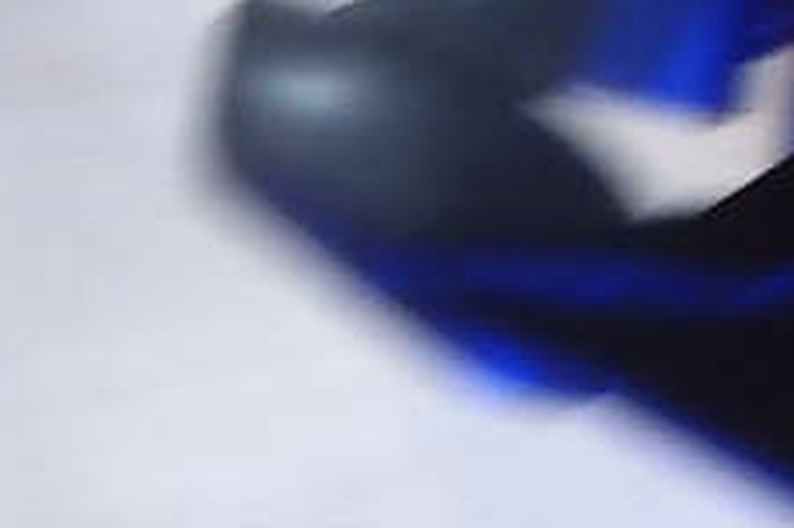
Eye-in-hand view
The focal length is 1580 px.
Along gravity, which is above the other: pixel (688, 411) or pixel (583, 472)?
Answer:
It's pixel (688, 411).
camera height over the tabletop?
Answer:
It's 29.8 centimetres up.
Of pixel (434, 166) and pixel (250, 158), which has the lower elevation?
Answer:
Pixel (250, 158) is lower.
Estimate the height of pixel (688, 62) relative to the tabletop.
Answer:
It's 15.8 centimetres up.
